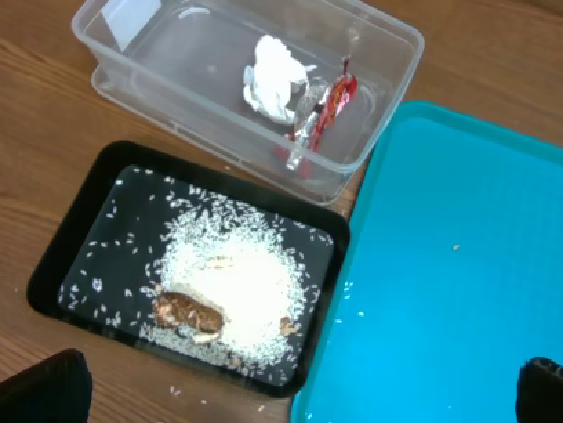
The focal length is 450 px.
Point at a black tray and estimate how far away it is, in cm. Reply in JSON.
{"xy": [126, 161], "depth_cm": 48.2}
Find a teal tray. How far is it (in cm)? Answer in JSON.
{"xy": [485, 271], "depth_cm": 48.5}
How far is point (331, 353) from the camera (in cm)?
44.1
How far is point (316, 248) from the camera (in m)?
0.472
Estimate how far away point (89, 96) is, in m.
0.508
